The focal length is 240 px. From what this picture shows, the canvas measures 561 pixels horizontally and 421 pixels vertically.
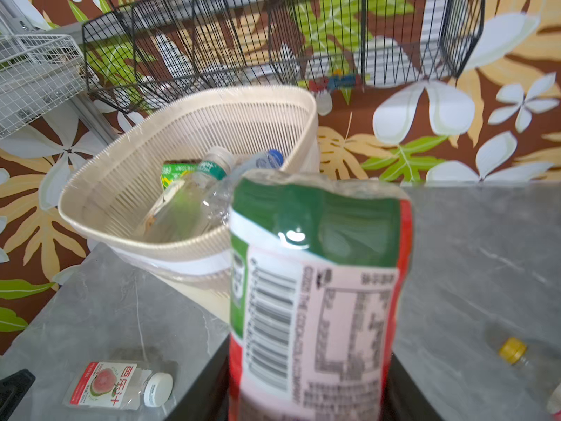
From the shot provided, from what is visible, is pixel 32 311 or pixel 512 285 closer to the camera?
pixel 512 285

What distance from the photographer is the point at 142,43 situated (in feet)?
1.652

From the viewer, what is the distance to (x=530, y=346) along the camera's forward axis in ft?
0.985

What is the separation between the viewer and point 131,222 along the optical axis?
12.79 inches

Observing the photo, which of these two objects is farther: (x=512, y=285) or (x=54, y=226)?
(x=54, y=226)

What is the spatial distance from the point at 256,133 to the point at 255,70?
0.404 ft

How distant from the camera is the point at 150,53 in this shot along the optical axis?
51.8 centimetres

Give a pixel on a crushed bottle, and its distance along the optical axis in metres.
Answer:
(313,273), 0.053 metres

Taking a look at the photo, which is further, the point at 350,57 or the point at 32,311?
the point at 32,311

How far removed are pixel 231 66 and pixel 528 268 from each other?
64.1cm

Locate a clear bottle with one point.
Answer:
(560, 386)

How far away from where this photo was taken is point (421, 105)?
43.8 centimetres

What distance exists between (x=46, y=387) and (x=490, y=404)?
71.1cm

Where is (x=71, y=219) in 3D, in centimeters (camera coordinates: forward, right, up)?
(22.1, -18.0, -0.7)

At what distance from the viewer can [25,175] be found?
1.910ft

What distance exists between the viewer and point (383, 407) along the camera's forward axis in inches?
2.56

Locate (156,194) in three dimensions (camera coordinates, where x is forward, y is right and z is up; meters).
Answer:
(0.362, -0.180, 0.022)

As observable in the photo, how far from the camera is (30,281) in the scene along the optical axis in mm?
597

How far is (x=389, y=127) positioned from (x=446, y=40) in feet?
0.565
